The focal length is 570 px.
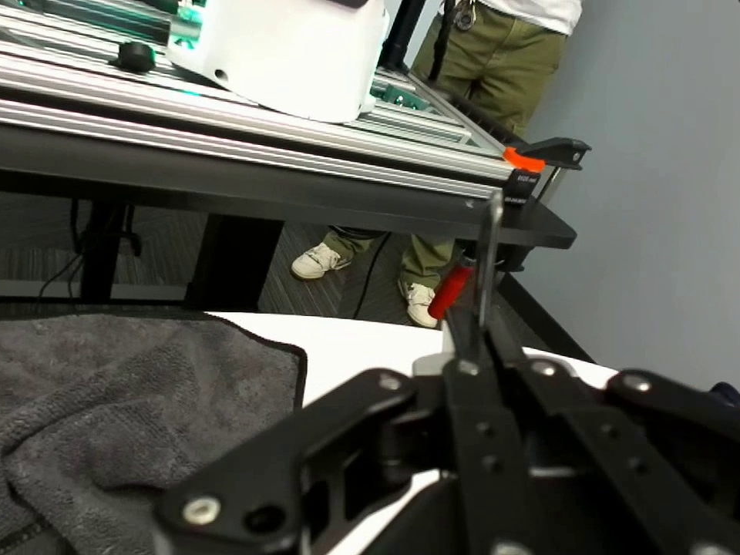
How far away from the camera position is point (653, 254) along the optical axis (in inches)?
69.61

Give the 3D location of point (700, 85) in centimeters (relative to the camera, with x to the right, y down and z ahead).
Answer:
(97.3, -56.8, 167.8)

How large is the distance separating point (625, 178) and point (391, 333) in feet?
5.41

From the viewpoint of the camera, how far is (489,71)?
1607mm

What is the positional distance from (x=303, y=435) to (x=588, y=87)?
7.112ft

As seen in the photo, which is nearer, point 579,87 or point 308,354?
point 308,354

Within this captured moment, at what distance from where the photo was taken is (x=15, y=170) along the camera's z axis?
307 millimetres

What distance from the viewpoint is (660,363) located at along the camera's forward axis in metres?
1.74

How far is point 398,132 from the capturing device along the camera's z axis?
49.6 cm

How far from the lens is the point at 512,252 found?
2.115 ft

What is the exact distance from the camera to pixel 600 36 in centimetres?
196.8

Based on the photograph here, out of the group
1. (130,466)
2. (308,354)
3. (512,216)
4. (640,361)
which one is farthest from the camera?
(640,361)

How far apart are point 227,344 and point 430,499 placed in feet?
1.01

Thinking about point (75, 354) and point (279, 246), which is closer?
point (75, 354)

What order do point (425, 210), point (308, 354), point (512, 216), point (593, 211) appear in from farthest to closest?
point (593, 211), point (512, 216), point (425, 210), point (308, 354)

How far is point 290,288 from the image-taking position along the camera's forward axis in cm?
181.6

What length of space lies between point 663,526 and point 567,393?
0.04 meters

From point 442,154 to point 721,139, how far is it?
1483mm

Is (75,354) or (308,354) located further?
(308,354)

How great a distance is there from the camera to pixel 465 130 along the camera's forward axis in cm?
59.9

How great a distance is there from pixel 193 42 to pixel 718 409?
454 millimetres

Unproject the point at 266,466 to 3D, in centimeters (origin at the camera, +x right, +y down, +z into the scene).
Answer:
(-1.7, 3.1, 9.4)

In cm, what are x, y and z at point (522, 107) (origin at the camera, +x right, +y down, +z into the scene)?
(44.0, -49.2, 164.2)
